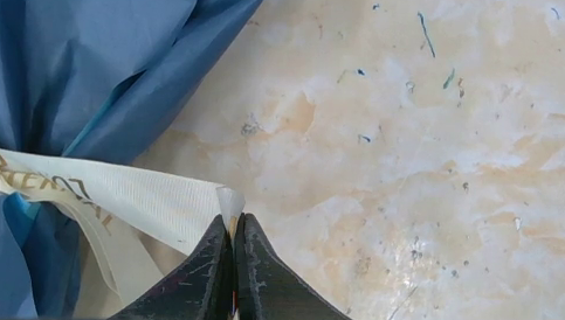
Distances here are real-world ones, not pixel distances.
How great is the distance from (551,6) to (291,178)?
0.521ft

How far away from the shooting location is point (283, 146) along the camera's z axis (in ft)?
0.84

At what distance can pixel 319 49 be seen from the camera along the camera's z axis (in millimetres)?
260

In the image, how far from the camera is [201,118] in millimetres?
256

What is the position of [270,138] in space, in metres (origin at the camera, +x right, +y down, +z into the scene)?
(-0.006, -0.011, 0.255)

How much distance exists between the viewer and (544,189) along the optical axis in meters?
0.26

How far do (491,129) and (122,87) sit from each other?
0.18m

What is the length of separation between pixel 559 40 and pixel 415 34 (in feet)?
0.24

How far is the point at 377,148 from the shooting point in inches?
10.06

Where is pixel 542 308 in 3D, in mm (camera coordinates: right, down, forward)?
(124, 71, 249)

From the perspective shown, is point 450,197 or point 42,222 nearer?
point 42,222

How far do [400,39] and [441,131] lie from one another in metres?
0.05

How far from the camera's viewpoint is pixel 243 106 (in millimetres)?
257

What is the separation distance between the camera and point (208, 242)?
11.4 cm

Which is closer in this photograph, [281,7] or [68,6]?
[68,6]

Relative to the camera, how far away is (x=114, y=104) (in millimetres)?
199

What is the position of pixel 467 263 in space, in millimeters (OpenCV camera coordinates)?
(89, 50, 251)

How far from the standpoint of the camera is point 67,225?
201mm

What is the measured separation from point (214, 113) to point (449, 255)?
5.32 inches

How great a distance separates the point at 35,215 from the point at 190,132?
0.09m

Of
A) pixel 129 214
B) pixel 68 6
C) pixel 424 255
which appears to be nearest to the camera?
pixel 129 214

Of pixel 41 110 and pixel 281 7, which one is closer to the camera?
pixel 41 110

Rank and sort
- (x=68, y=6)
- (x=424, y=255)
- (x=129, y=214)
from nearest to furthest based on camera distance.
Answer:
(x=129, y=214)
(x=68, y=6)
(x=424, y=255)
